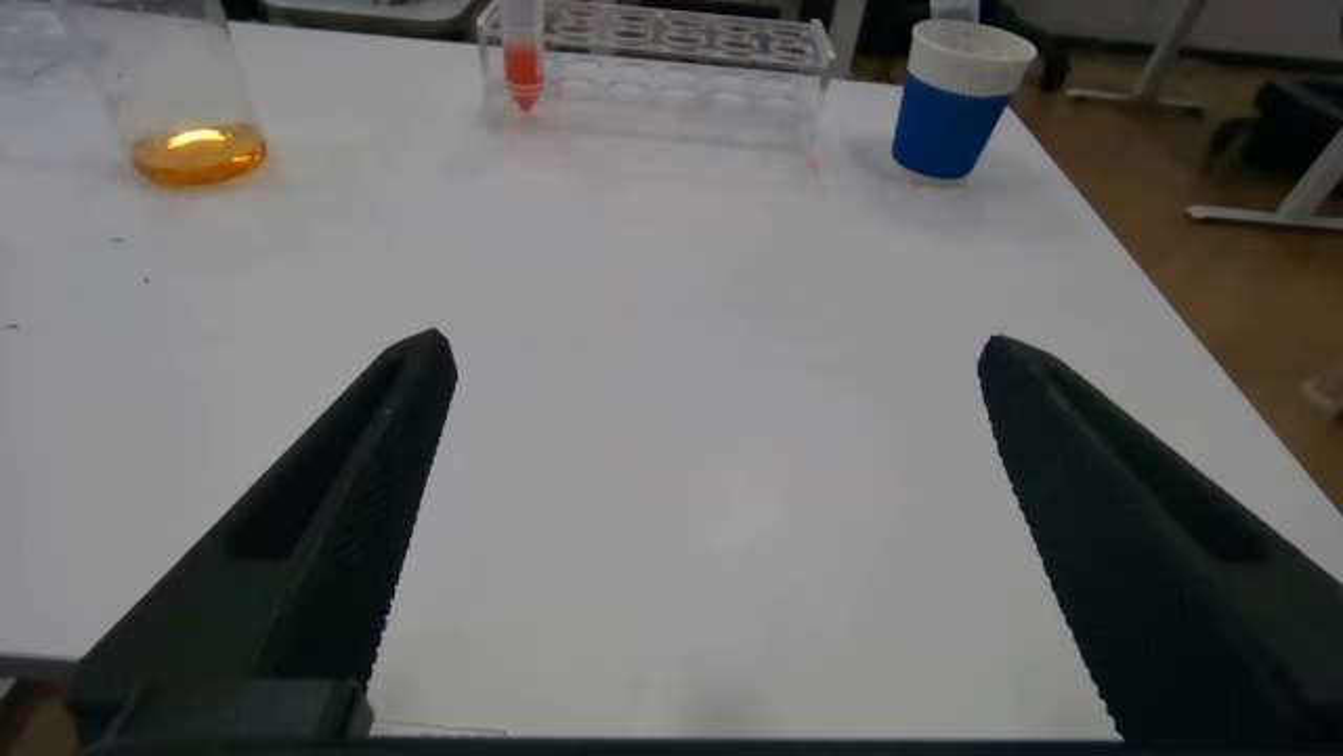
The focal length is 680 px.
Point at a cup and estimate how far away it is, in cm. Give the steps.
Position in the image: (972, 59)
Edges: (902, 91), (1001, 109)
Size in pixels = √((1001 − 902)² + (109 − 91)²) = 101 px
Physical size ≈ 6.4 cm
Distance = focal length × physical size / size in pixels = 680 × 6.4 / 101 = 43.1 cm
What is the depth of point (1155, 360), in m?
0.362
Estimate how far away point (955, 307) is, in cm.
38.2
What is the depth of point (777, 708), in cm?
21.7
